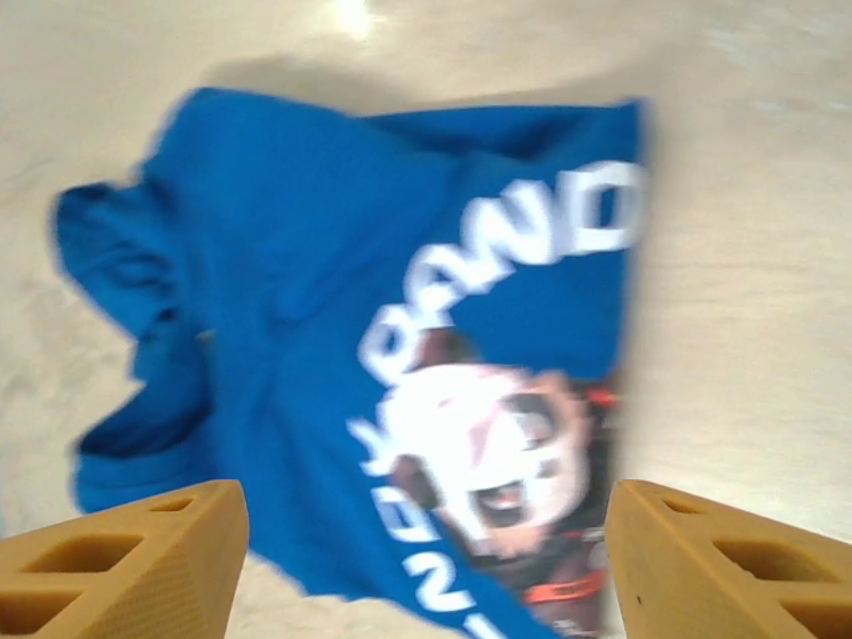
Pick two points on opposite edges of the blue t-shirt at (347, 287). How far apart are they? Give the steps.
True size: about 22.8 cm
Opposite edges: (338, 594), (353, 117)
Apparent size = sqrt((353 - 338)^2 + (594 - 117)^2) = 477 px
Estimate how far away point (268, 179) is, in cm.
23.5
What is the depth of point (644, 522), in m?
0.079
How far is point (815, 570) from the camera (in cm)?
6.4
